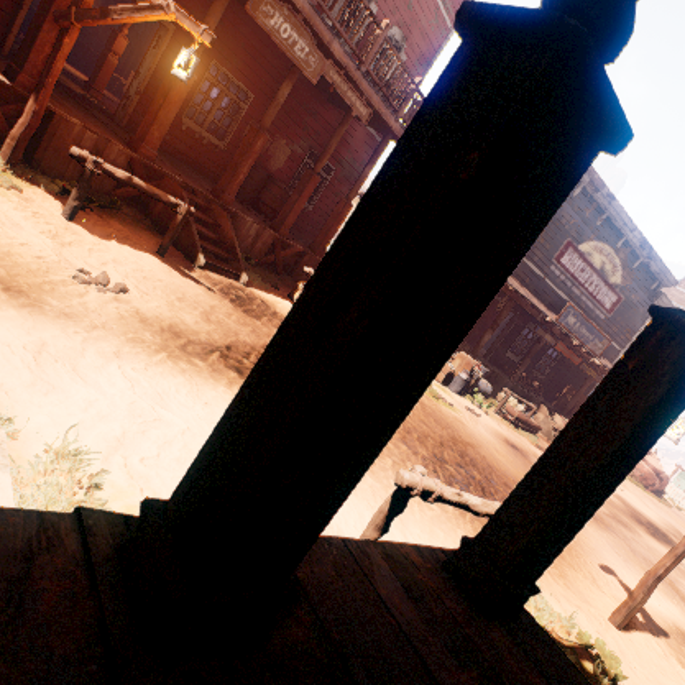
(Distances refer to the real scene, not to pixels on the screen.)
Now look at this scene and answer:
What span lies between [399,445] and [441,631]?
5.59m

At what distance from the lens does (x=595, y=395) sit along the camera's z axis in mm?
2330

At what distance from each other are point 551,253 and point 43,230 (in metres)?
18.0

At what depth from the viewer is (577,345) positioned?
20.5 meters

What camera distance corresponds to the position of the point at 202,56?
1320 centimetres

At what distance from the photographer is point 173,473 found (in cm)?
382

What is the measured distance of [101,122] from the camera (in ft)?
36.4

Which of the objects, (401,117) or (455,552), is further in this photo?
(401,117)

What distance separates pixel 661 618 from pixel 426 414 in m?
5.46

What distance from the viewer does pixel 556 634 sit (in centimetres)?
480

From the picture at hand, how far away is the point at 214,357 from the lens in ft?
20.9

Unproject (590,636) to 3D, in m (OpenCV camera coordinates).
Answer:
(2.70, 3.20, 5.06)

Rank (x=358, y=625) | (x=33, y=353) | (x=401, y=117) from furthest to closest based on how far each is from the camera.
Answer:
(x=401, y=117) > (x=33, y=353) > (x=358, y=625)

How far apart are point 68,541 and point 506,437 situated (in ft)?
45.0

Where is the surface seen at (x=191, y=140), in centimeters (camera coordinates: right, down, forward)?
(-351, -475, 1412)

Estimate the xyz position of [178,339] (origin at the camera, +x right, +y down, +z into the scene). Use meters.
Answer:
(-1.80, 0.02, 6.31)

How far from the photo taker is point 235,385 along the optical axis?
6.04 m

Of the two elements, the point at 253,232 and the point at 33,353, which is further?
the point at 253,232

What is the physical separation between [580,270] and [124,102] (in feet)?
55.6

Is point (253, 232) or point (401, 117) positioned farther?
point (401, 117)

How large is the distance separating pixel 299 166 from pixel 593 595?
1423 centimetres

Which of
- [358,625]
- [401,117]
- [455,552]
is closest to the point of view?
[358,625]

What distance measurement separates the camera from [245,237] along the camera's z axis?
1286cm
